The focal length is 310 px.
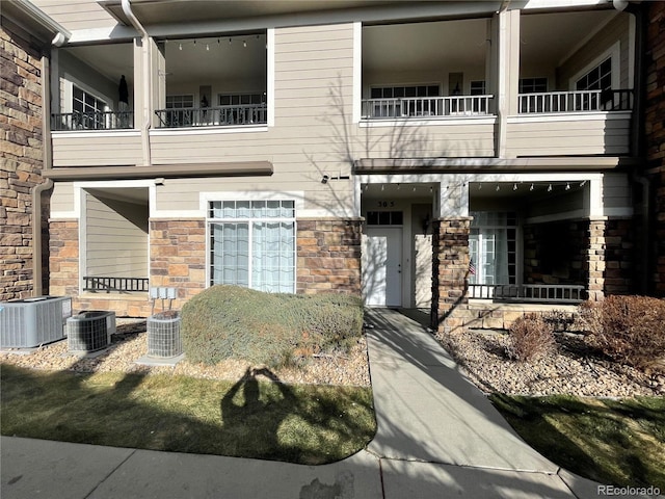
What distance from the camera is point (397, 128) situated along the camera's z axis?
6258 mm

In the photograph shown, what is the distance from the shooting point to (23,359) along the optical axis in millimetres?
4789

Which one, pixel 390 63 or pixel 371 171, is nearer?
pixel 371 171

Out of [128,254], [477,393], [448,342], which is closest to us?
[477,393]

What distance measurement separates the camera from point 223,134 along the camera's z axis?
659 cm

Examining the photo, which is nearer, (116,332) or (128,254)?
(116,332)

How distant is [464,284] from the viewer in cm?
619

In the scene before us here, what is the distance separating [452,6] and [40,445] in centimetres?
881

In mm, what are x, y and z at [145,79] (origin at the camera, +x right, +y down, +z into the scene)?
(-4025, -3666, 6605)

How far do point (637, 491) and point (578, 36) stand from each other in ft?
28.0

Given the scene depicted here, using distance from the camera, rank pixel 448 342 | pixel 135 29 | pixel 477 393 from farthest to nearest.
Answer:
pixel 135 29
pixel 448 342
pixel 477 393

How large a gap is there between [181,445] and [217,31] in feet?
24.6

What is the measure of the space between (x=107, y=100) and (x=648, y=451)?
1232cm

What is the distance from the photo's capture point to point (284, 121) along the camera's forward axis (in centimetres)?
642

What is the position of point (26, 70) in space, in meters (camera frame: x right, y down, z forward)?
(-6.51, -3.81, 6.51)

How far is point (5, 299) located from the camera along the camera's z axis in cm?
617

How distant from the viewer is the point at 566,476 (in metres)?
2.49

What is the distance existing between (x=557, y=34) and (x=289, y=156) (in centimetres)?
655

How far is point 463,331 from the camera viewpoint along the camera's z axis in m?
6.13

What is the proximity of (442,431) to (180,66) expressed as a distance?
972cm

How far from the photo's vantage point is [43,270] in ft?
22.4

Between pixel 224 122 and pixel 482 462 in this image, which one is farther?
pixel 224 122

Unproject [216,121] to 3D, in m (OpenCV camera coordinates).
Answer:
(-3.11, -3.44, 8.21)
